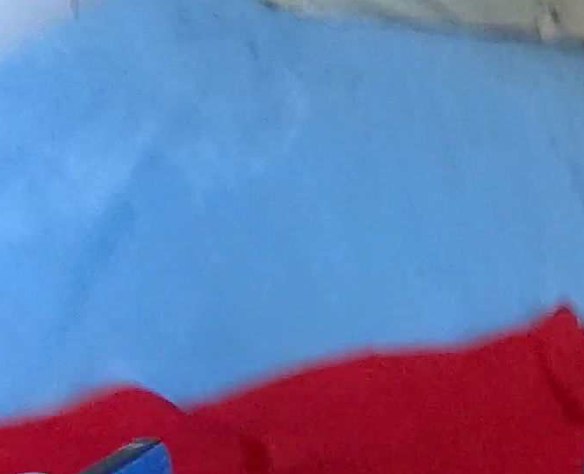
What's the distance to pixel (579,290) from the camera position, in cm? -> Roughly 40.1 centimeters
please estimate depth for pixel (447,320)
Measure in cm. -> Roughly 36.6 centimeters
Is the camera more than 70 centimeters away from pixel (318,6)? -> Yes
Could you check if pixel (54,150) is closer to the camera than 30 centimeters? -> No
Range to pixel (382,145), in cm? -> Roughly 58.6 centimeters
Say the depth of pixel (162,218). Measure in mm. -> Roughly 447 millimeters
